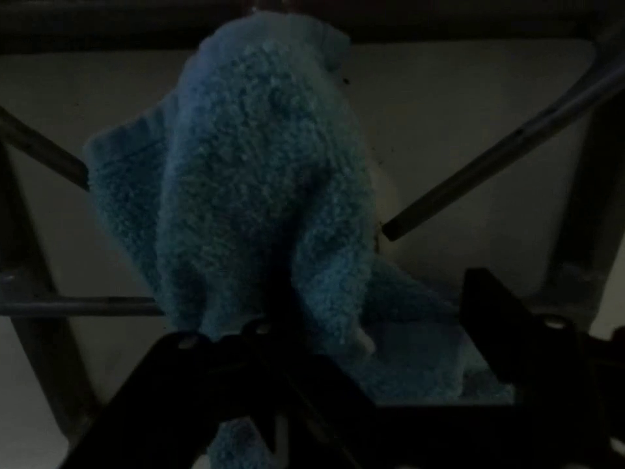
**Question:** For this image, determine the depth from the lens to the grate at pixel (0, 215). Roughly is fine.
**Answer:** 0.20m.

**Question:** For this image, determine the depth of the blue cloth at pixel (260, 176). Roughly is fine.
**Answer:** 0.13m.

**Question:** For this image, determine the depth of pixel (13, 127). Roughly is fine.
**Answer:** 0.15m.

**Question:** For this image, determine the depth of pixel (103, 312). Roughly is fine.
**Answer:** 0.20m.

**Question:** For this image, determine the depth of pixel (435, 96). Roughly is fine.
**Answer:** 0.17m.

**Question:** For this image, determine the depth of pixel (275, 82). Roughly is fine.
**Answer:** 0.12m.

